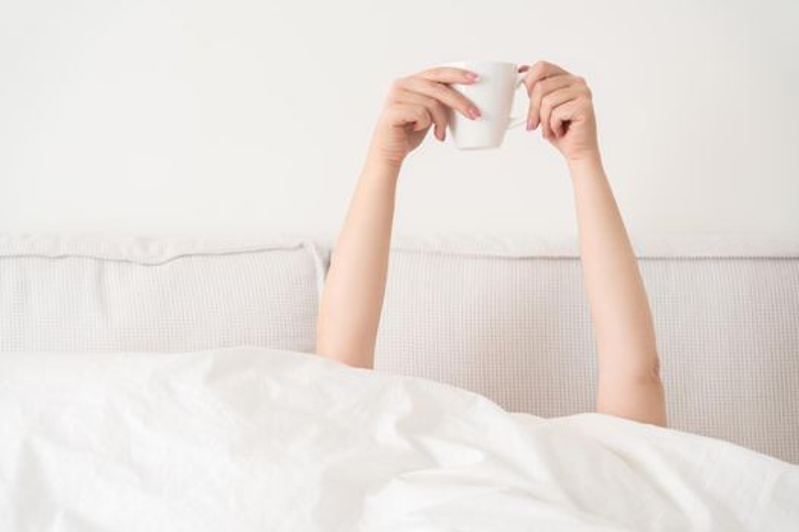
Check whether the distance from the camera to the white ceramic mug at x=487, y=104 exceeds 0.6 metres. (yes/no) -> yes
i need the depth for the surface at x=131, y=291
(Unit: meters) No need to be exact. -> About 1.8 metres from the camera.
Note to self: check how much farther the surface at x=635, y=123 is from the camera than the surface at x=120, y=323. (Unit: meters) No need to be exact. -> My estimate is 0.3 metres.
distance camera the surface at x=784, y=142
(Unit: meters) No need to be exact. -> The depth is 2.0 metres.
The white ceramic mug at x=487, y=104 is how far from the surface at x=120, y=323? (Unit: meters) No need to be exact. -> About 0.6 metres.
